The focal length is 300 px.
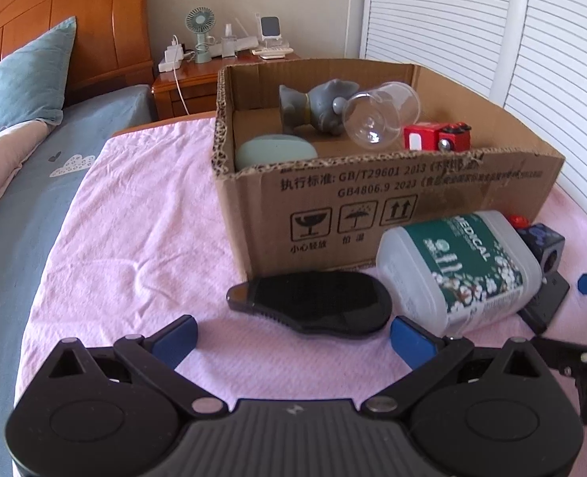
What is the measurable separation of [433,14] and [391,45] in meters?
0.269

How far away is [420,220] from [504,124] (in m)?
0.165

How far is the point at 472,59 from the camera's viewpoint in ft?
1.811

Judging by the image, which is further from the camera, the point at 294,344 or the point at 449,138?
the point at 449,138

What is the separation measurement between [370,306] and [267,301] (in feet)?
0.176

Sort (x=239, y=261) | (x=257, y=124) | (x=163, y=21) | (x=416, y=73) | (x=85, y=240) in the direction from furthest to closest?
(x=163, y=21) → (x=416, y=73) → (x=257, y=124) → (x=85, y=240) → (x=239, y=261)

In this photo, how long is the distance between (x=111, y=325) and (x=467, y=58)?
87.4 centimetres

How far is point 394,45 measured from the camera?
856 mm

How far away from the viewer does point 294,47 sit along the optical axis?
41.29 inches

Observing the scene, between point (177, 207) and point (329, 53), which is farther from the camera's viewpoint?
point (329, 53)

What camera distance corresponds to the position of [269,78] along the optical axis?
0.305 metres

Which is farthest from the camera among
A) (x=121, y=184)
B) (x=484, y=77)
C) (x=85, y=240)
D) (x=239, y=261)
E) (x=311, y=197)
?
(x=484, y=77)

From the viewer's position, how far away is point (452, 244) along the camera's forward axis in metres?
0.137

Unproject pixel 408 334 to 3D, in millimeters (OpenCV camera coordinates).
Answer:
(51, 42, 118)

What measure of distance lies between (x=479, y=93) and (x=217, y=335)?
789 mm

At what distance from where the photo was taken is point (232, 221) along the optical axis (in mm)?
130

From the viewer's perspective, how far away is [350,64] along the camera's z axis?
313 millimetres

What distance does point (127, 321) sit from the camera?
0.149 metres

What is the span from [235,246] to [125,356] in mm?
78

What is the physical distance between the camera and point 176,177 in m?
0.247

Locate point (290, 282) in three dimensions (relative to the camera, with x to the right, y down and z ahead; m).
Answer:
(-0.002, 0.024, 0.158)

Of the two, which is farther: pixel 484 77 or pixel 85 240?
pixel 484 77

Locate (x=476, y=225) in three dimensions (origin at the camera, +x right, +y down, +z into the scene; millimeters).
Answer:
(105, -8, 147)
